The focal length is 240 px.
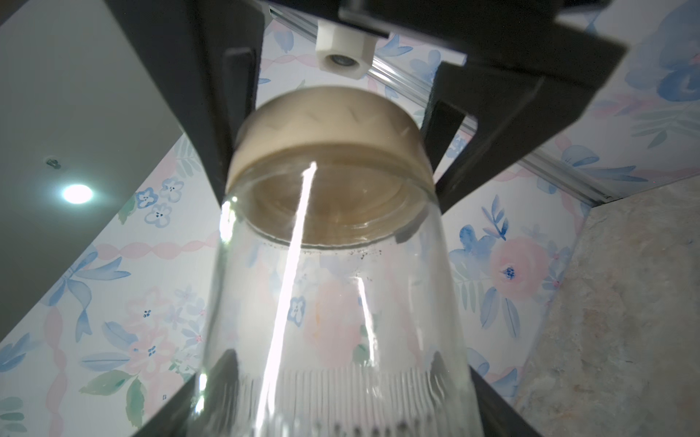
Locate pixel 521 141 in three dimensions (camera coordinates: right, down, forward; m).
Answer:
(0.052, -0.022, 0.072)

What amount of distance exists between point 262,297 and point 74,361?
756 millimetres

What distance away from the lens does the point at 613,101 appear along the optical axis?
17.11 inches

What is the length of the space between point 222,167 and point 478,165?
8.4 centimetres

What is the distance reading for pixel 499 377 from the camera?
1.660ft

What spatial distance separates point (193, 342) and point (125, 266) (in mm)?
236

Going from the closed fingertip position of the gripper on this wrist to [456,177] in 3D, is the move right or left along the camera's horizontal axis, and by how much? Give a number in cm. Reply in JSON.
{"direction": "right", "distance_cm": 4.0}

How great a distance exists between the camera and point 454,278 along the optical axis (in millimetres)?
554

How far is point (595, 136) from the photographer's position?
1.627ft

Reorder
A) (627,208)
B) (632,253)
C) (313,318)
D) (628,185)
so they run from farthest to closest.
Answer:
1. (628,185)
2. (627,208)
3. (632,253)
4. (313,318)

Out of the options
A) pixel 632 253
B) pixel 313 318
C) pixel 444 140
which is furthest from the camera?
pixel 632 253

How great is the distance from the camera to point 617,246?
44.5 cm

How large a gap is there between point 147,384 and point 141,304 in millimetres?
154

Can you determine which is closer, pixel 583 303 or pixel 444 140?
pixel 444 140

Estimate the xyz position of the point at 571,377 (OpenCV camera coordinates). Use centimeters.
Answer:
(36.8, 23.6, 39.7)

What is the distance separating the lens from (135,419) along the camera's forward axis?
19.29 inches

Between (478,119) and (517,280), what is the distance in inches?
23.73

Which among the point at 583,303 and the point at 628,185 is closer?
the point at 583,303

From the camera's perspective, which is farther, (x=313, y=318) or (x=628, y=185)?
(x=628, y=185)

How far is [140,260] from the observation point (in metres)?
0.566

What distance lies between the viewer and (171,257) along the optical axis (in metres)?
0.569

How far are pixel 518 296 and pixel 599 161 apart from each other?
325 millimetres

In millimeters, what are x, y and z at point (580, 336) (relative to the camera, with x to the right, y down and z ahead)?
(405, 182, 419)

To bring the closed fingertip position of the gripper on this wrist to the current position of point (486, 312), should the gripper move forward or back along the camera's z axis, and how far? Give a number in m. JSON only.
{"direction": "forward", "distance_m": 0.442}

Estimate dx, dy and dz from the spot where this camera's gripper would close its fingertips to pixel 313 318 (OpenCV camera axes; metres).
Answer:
(-0.008, -0.028, -0.035)

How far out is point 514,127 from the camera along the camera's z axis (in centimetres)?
6.9

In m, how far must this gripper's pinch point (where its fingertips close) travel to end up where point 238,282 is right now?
0.055
